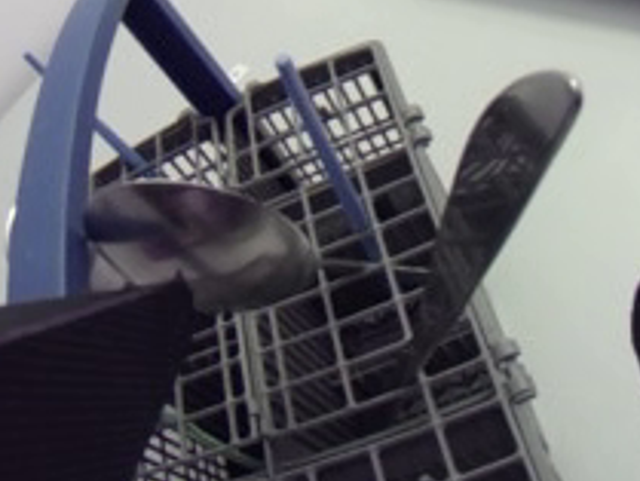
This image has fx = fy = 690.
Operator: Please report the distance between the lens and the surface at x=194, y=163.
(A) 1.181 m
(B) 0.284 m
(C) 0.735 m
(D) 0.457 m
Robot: B
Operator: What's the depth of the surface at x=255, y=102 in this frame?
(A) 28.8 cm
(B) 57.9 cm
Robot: A
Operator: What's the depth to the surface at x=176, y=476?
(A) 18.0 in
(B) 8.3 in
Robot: B
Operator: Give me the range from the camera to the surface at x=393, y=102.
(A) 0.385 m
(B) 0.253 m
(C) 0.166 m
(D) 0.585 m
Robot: B
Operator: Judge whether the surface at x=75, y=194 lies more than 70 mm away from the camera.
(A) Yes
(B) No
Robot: A
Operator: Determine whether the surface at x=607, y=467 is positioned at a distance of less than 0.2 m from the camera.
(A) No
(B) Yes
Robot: A
